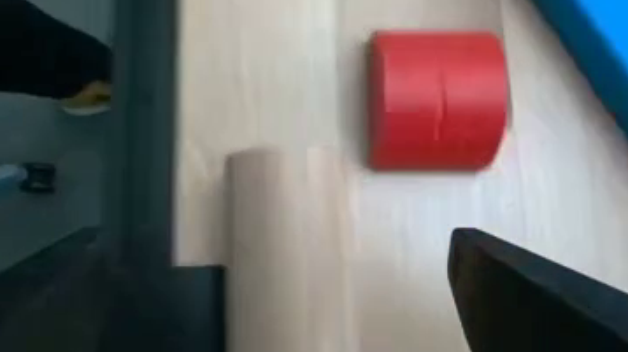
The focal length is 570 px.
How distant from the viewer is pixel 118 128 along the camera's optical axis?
150 mm

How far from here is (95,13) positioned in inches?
37.56

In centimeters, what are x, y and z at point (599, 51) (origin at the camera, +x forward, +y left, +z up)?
(15.3, -7.1, 3.2)

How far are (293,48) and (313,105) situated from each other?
0.018 meters

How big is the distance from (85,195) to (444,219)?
2.816 feet

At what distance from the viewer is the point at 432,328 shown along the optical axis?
0.487ft

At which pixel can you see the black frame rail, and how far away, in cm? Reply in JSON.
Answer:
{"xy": [144, 95], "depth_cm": 15.2}

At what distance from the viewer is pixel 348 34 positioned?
0.525 ft

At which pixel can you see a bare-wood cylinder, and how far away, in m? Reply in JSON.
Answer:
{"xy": [286, 289], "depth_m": 0.127}

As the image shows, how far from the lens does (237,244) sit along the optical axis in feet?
0.438

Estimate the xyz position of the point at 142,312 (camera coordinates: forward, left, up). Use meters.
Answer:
(0.136, 0.042, -0.034)

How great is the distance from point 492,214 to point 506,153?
17 millimetres

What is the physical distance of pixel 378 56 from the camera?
14.4 cm

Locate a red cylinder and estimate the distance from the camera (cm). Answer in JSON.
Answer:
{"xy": [439, 97], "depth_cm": 13.9}

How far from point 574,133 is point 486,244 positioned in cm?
7.4

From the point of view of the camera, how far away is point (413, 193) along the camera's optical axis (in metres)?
0.154

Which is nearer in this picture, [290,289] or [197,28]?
[290,289]

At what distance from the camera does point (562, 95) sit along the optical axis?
16.2cm

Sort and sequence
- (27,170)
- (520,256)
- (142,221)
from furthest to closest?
(27,170)
(142,221)
(520,256)

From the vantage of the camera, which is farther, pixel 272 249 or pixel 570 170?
pixel 570 170
